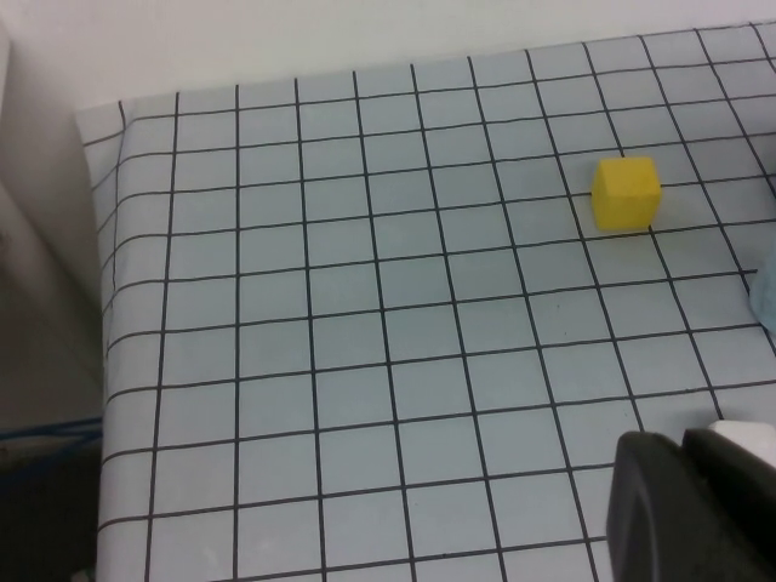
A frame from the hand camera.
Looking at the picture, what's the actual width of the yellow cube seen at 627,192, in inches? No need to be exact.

~2 inches

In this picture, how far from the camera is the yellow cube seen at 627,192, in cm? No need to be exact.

~54 centimeters

